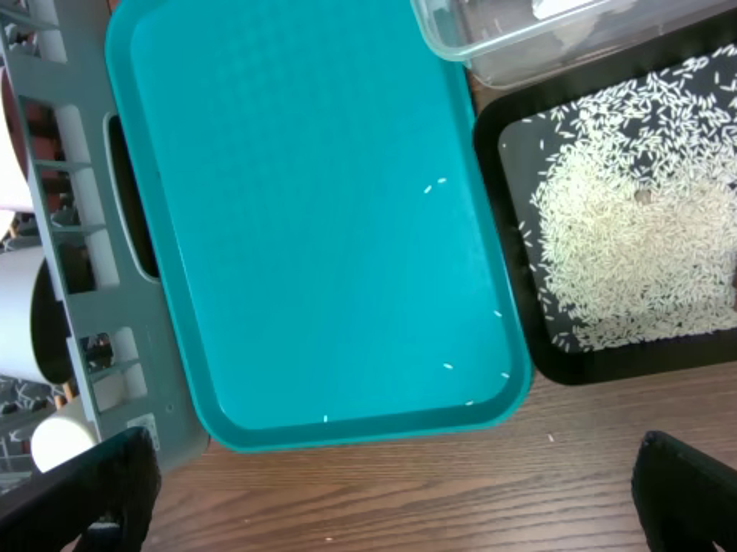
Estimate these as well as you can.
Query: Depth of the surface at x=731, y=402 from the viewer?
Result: Looks like 302 mm.
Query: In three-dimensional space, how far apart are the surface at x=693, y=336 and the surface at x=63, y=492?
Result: About 341 mm, straight-line.
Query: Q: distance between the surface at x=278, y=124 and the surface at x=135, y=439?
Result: Straight line: 350 mm.
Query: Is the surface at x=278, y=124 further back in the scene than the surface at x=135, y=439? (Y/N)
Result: Y
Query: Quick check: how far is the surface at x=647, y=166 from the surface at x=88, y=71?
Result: Estimated: 446 mm.
